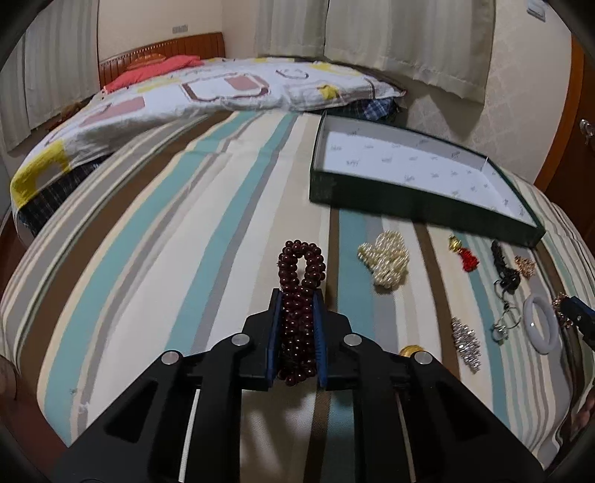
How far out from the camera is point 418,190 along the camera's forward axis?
0.587 ft

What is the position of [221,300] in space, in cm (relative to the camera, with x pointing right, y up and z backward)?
(-4.9, -3.9, -13.9)

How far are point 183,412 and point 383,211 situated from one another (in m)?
0.210

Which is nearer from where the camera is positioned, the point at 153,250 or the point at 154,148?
the point at 153,250

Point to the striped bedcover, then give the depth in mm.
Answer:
(167, 230), 178 mm

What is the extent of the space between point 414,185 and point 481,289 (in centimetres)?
15.1

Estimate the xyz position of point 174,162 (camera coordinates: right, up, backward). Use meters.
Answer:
(-0.164, 0.103, -0.262)

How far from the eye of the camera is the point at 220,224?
0.185 m

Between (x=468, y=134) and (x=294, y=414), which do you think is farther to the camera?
(x=468, y=134)

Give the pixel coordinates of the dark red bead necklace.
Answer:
(299,297)

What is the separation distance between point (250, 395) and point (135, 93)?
884 millimetres

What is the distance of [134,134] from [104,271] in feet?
1.346

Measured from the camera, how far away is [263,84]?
0.594 metres

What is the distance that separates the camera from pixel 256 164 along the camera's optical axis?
25.6 cm

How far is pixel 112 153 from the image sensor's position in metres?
0.371

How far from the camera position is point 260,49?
125.4 cm

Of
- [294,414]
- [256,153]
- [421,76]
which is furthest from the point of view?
[421,76]

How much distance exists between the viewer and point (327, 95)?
654 millimetres

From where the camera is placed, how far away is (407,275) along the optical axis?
0.524ft
